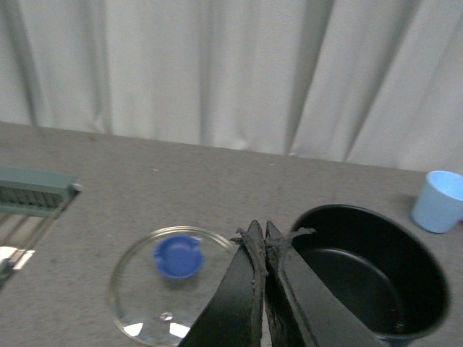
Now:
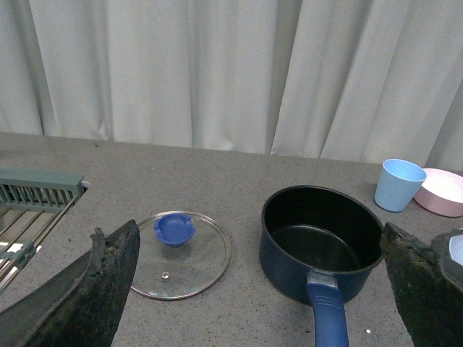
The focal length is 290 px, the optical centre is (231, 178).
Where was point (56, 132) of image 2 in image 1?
[48, 123]
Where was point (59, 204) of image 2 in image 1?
[48, 208]
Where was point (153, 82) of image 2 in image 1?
[157, 69]
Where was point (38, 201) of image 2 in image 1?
[25, 203]
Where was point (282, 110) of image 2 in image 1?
[307, 107]
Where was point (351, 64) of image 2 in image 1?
[395, 55]
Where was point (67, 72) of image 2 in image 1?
[59, 55]
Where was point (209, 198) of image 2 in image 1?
[220, 209]
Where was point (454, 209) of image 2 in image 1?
out of view
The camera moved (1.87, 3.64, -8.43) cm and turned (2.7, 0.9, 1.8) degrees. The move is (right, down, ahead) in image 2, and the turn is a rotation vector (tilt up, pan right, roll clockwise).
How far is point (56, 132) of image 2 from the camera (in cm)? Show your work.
Same point in image 1: (48, 123)
Lens distortion: small
Without the rotation = (48, 123) rotated by (-2.7, -0.9, -1.8) degrees = (42, 142)
Parallax in x = 42 - 56 = -14 px
Pixels from centre = 42 - 231 = -189 px
Depth = (focal length * move right - pixels from centre * move ahead) / parallax = (290 * 1.87 - (-189) * (-8.43)) / (-14) = (542.3 - 1593.27) / (-14) = -1050.97 / (-14) = 75.1 cm
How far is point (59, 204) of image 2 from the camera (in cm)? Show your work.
Same point in image 1: (48, 208)
Lens distortion: small
Without the rotation = (48, 208) rotated by (-2.7, -0.9, -1.8) degrees = (42, 228)
Parallax in y = 228 - 204 = 24 px
Pixels from centre = 228 - 178 = 50 px
Depth = (focal length * move down - pixels from centre * move ahead) / parallax = (290 * 3.64 - 50 * (-8.43)) / 24 = (1055.6 - (-421.5)) / 24 = 1477.1 / 24 = 61.5 cm
